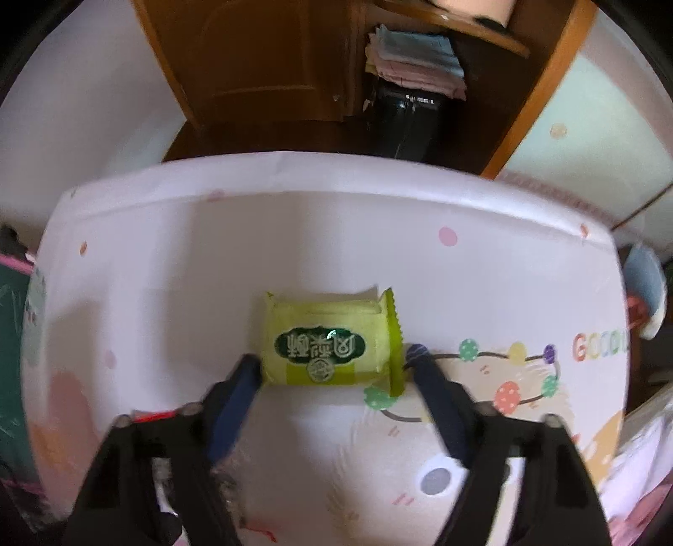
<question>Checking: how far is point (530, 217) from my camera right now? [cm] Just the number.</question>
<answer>14.6</answer>
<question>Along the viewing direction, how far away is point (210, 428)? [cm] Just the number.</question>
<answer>6.5</answer>
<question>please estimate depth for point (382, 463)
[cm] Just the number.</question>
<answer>10.9</answer>
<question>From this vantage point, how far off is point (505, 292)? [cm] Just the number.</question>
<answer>13.1</answer>
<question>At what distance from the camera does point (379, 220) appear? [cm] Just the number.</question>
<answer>14.3</answer>
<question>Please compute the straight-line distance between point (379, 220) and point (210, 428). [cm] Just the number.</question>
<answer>13.0</answer>
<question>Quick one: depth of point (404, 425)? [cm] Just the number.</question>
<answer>11.4</answer>
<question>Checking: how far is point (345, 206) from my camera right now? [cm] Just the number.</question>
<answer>14.5</answer>
